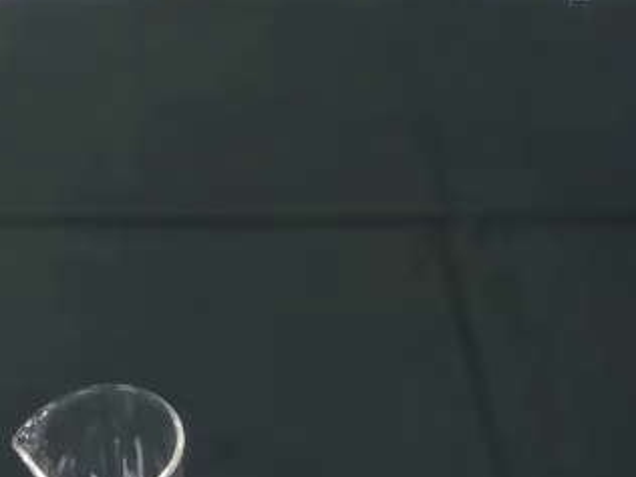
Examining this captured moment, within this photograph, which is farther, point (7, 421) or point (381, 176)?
point (381, 176)

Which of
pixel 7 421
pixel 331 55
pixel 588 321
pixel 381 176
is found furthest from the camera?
pixel 331 55

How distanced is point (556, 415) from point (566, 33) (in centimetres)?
42.5

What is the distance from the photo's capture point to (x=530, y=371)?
703 millimetres

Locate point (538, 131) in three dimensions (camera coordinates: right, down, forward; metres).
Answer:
(0.158, -0.077, 0.893)

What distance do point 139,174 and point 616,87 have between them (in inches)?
14.58

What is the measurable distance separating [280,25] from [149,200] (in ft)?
0.825

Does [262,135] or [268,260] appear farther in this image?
[262,135]

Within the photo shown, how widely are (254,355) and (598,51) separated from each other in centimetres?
43.8

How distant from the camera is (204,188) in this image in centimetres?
82.4

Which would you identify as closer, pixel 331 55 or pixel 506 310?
pixel 506 310

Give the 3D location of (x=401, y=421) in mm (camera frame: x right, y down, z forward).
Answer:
(45, 100, 668)

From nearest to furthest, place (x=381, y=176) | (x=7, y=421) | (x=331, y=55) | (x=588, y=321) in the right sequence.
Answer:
1. (x=7, y=421)
2. (x=588, y=321)
3. (x=381, y=176)
4. (x=331, y=55)

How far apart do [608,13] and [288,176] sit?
35.2 cm

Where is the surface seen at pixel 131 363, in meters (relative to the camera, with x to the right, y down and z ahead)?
(-0.106, 0.071, 0.694)

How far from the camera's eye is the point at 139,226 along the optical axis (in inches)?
31.12

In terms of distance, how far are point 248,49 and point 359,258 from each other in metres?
0.264

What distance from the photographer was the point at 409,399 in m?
0.682

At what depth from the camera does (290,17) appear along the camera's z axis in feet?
3.306

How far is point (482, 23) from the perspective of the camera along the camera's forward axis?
101.1 cm

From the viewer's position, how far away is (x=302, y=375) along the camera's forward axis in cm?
69.2

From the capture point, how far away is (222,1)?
1024 mm

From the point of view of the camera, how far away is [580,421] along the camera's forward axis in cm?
67.4
